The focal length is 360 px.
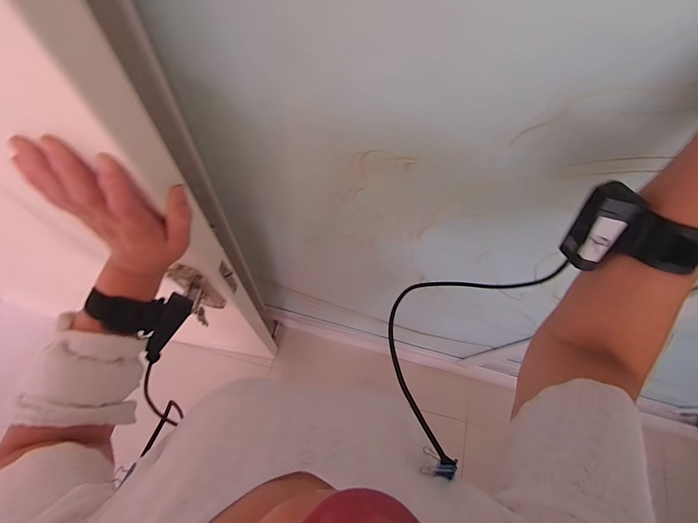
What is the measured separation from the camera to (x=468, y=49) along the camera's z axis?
550 millimetres

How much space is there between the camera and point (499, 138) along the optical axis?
0.548 m

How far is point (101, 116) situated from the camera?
241 millimetres

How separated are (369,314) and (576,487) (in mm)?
741

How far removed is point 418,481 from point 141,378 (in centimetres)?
32.3

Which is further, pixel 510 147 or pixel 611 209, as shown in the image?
pixel 510 147

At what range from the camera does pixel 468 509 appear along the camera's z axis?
25.3 centimetres

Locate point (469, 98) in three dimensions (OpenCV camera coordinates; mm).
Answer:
(191, -257, 570)

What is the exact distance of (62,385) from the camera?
0.346m

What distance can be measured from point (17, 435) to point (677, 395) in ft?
5.218

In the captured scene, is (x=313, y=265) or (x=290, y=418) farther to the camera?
(x=313, y=265)

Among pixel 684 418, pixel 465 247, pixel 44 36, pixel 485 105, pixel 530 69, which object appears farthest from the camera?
pixel 684 418

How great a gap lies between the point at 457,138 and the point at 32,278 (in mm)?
1688

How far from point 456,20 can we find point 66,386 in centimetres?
68.2

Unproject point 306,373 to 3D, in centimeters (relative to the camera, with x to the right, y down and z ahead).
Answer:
(-15.5, 40.6, 130.9)

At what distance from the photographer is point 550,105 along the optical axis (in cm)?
48.9

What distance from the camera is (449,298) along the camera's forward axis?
84.0 centimetres

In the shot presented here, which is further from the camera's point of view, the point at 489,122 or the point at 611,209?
the point at 489,122

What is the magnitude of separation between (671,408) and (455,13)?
4.551 feet

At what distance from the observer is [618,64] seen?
0.426 metres

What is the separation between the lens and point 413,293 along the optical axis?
884 millimetres

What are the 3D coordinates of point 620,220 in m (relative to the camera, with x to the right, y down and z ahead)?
(0.203, -0.031, 0.269)

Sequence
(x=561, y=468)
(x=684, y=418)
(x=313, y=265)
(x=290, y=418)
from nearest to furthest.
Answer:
(x=561, y=468), (x=290, y=418), (x=313, y=265), (x=684, y=418)
